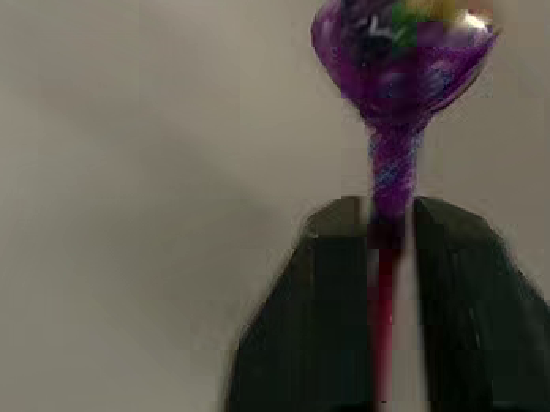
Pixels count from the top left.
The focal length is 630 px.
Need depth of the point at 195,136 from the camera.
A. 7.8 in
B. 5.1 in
B.

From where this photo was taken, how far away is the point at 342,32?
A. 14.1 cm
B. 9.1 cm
B.

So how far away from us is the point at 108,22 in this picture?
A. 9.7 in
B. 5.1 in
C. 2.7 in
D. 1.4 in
B.

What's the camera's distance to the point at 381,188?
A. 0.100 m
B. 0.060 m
A.

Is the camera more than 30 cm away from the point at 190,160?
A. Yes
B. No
B.

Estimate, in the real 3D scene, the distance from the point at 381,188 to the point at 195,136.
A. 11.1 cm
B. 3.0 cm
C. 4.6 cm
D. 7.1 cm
C.

